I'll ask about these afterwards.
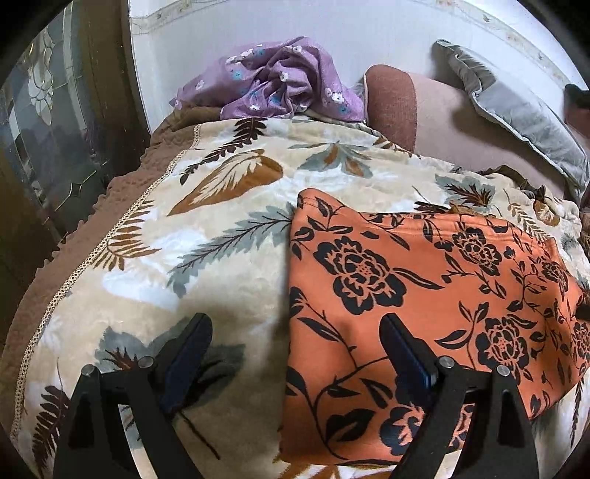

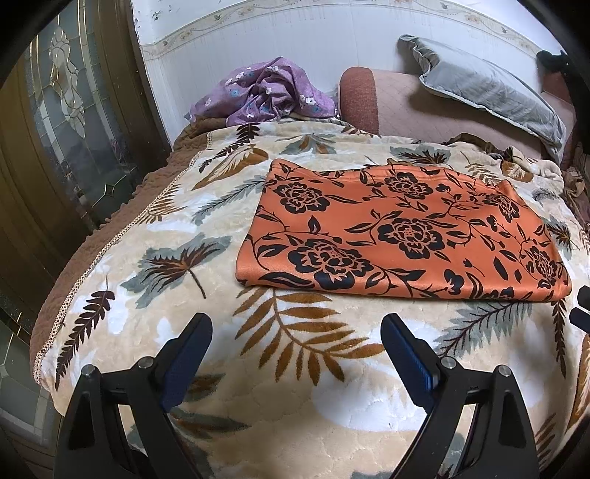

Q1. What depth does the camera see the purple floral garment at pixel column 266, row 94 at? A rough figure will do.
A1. ~49 centimetres.

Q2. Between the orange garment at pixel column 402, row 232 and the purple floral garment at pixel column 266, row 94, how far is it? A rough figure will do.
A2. ~52 centimetres.

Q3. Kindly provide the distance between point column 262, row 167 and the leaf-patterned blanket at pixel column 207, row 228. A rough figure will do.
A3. ~17 centimetres.

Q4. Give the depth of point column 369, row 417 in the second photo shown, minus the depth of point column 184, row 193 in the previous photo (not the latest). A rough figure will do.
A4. -17 centimetres.

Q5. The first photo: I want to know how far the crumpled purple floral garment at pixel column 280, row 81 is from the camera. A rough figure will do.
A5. ~34 centimetres.

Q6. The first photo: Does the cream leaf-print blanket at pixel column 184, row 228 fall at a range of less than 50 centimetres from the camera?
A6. Yes.

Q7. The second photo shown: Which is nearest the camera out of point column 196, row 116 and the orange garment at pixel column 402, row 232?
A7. The orange garment at pixel column 402, row 232.

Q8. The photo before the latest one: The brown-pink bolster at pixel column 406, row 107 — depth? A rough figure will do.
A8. ~37 centimetres.

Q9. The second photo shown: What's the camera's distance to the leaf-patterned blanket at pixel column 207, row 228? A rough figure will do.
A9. ~30 centimetres.

